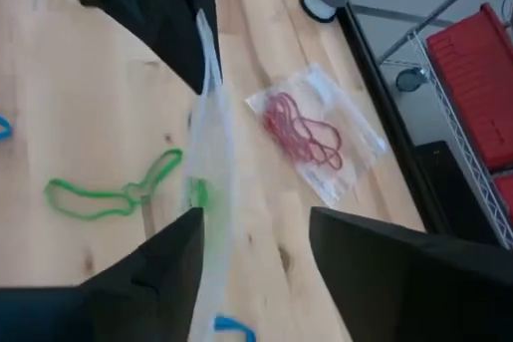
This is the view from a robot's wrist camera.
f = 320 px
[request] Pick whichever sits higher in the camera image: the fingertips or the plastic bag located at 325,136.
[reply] the plastic bag located at 325,136
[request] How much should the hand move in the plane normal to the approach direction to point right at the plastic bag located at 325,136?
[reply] right 0.117 meters, then down 0.057 meters
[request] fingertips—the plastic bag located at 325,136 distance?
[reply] 0.336 meters
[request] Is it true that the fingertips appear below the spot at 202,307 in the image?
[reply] no
